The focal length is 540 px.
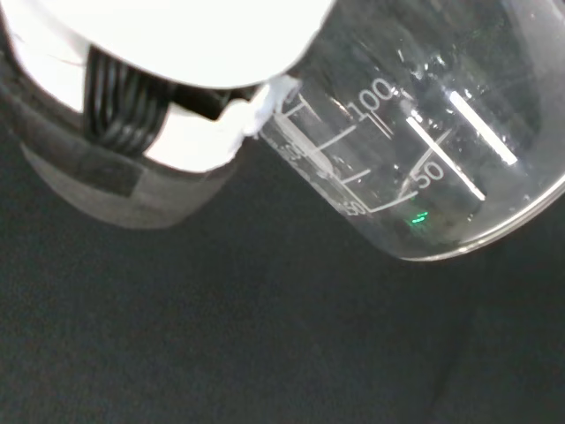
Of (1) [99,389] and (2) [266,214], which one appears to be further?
(2) [266,214]

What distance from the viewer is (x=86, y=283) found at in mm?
230

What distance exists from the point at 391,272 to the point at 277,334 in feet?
0.23

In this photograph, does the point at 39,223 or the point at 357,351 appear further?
the point at 357,351

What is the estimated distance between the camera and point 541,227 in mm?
327

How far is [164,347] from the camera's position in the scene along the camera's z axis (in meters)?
0.24

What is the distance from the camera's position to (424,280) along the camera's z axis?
295 millimetres

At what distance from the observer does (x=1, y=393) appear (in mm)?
217

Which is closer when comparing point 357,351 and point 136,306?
point 136,306

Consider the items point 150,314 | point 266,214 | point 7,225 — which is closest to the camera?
point 7,225

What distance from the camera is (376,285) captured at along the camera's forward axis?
284 millimetres

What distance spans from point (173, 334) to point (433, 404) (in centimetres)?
15.0

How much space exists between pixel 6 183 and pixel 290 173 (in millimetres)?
124

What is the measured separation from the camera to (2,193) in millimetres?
218

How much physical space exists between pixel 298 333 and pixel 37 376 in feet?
0.38

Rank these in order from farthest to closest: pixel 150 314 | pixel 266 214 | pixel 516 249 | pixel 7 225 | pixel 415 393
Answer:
pixel 516 249, pixel 415 393, pixel 266 214, pixel 150 314, pixel 7 225

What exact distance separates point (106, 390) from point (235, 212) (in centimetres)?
9.5

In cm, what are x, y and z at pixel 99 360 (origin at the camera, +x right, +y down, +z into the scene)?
(-7.9, 6.3, 23.1)

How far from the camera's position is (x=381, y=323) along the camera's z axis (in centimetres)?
28.5

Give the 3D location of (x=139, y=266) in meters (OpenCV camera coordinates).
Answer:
(-0.064, 0.024, 0.238)

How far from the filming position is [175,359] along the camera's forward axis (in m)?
0.24

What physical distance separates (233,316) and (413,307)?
4.00 inches

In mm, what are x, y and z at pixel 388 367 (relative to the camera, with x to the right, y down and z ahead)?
(55, 82, 286)
